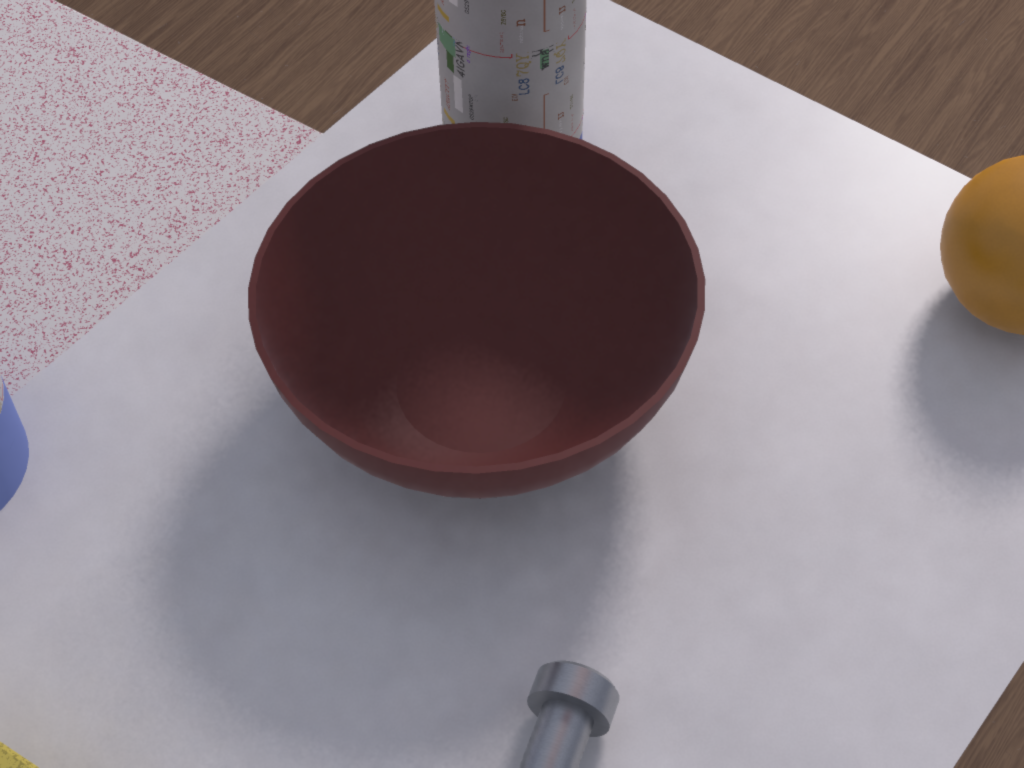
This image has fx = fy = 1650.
Seen from the camera, the bowl located at x=477, y=307 lies at a depth of 71.0cm.
Seen from the camera, pixel x=975, y=756 lies at a depth of 135.5cm.
Seen from the camera, pixel x=585, y=739 lies at a depth of 57.5cm.
Seen from the camera, pixel x=287, y=273 lies at a depth of 66.5cm.
